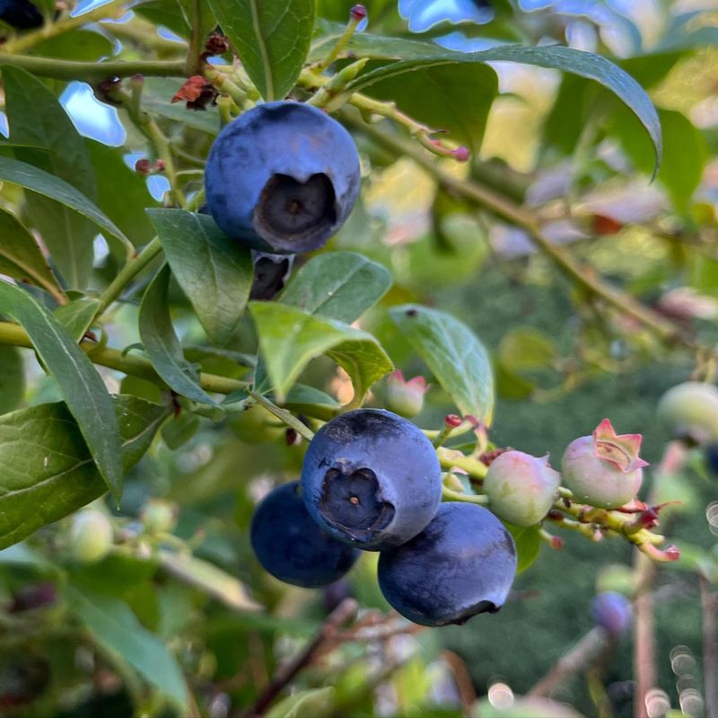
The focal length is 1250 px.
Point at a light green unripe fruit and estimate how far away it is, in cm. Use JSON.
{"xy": [604, 467], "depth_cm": 13.9}
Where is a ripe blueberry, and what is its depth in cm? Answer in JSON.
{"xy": [282, 177], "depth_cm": 13.2}
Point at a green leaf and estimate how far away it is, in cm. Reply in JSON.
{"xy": [505, 52], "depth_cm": 14.0}
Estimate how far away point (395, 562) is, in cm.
13.8
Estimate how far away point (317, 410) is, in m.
0.149
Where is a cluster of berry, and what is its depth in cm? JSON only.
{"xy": [386, 518], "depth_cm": 13.0}
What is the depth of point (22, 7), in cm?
16.9
